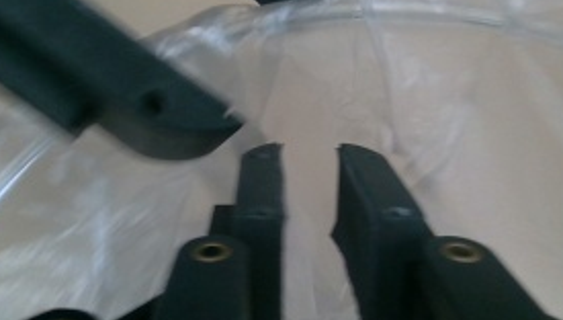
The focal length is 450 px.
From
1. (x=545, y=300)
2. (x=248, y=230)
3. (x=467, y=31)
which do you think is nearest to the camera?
(x=248, y=230)

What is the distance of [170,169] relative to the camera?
24.7cm

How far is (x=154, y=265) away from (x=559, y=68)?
233 millimetres

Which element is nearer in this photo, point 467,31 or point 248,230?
point 248,230

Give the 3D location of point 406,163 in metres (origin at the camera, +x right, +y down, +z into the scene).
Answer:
(0.064, 0.001, 0.229)

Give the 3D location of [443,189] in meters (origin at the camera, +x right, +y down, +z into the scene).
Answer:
(0.080, 0.015, 0.223)

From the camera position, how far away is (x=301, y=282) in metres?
0.221

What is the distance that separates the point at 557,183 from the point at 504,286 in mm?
183

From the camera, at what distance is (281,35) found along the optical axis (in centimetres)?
25.6

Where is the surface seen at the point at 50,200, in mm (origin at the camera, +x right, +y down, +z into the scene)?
(-133, 23, 253)

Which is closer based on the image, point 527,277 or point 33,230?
point 527,277

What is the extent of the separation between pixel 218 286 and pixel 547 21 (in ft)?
0.808

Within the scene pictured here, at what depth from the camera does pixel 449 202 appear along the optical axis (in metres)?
0.221

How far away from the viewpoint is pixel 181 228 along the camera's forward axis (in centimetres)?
23.7

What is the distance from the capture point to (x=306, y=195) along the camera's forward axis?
232mm

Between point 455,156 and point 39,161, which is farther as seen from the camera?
point 39,161

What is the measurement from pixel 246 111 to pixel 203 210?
0.194 ft

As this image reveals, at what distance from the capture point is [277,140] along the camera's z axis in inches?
9.55

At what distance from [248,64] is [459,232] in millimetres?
143

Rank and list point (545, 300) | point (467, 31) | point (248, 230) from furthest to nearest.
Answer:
point (467, 31)
point (545, 300)
point (248, 230)

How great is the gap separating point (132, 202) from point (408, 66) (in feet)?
0.554

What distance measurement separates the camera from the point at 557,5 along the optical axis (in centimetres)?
23.6

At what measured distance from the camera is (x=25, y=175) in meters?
0.258
